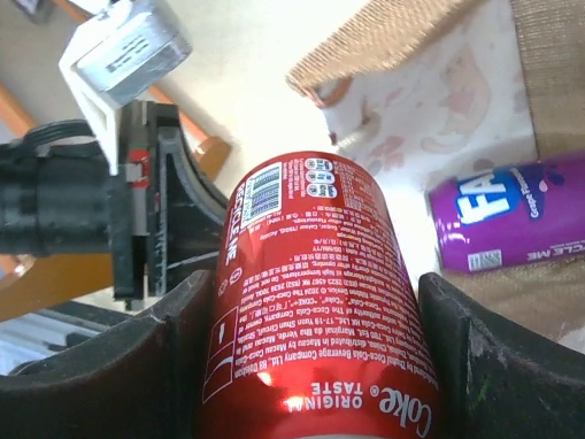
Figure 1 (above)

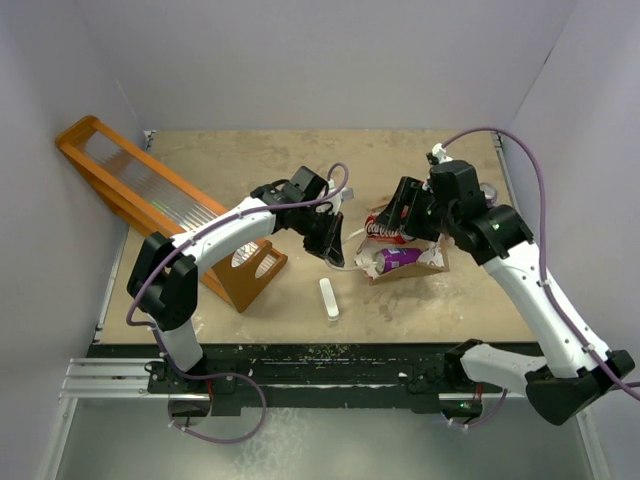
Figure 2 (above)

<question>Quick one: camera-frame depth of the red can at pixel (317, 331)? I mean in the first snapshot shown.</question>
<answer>9.7 cm.</answer>
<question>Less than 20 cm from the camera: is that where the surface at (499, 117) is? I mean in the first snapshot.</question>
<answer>No.</answer>
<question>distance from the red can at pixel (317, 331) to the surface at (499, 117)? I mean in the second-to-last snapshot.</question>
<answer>29.7 cm.</answer>
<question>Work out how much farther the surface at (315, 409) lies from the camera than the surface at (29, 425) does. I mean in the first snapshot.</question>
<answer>3.1 cm.</answer>
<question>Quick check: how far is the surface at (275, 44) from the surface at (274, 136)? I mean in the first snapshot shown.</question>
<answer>8.7 cm.</answer>
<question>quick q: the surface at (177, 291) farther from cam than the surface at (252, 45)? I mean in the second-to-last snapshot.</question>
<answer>No.</answer>
